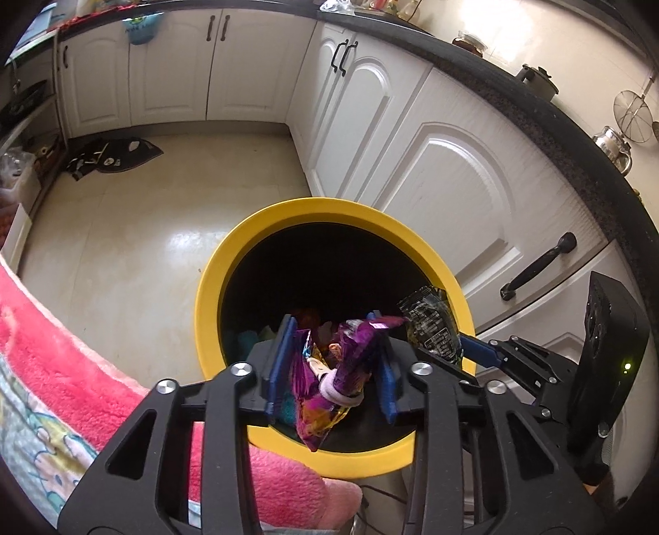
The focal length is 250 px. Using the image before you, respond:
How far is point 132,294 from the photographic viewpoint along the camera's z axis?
1.931 feet

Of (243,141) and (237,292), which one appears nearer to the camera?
(237,292)

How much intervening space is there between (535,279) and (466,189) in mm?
162

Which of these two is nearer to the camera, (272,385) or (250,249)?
(272,385)

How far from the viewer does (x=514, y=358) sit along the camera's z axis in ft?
0.476

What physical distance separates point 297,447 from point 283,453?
1.2 centimetres

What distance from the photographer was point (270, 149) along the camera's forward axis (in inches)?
45.91

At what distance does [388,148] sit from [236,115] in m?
0.959

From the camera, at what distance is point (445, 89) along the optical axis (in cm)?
31.3

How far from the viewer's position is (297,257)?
29.5 centimetres

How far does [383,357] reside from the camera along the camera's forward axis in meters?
0.089

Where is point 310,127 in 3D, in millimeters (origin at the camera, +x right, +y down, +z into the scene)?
(-73, -526, 897)

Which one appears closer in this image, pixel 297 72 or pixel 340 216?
pixel 340 216

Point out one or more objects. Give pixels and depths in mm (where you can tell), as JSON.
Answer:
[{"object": "crumpled purple wrapper", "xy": [334, 371]}, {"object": "yellow-rimmed bin", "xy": [210, 296], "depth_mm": 176}, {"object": "black snack packet", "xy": [433, 325], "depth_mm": 167}, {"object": "dark mat", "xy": [115, 157]}, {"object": "pink fleece blanket", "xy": [62, 350]}]

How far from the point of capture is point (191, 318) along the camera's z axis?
625 mm

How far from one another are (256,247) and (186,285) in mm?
574

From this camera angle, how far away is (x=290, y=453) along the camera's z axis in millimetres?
129

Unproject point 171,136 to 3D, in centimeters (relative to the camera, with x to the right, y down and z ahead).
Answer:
(-81.4, -64.9, 101.5)
